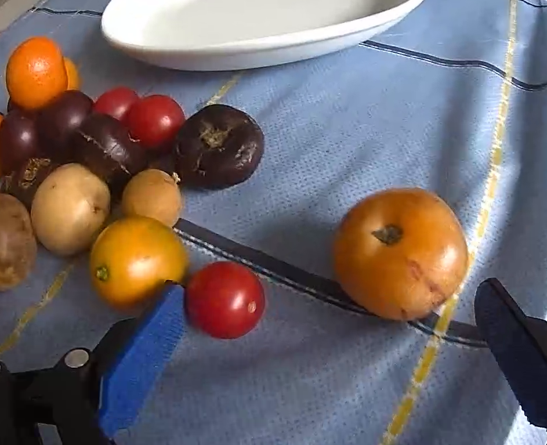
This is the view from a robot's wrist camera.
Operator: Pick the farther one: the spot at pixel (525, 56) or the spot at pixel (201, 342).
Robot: The spot at pixel (525, 56)
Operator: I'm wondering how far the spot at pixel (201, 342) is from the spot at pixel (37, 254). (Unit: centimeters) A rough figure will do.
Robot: 10cm
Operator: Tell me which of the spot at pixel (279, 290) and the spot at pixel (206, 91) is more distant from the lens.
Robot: The spot at pixel (206, 91)
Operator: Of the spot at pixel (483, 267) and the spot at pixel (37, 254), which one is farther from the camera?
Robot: The spot at pixel (37, 254)
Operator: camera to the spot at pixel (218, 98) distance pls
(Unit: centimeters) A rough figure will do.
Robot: 20cm
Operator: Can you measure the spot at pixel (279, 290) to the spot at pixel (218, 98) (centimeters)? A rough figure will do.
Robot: 12cm
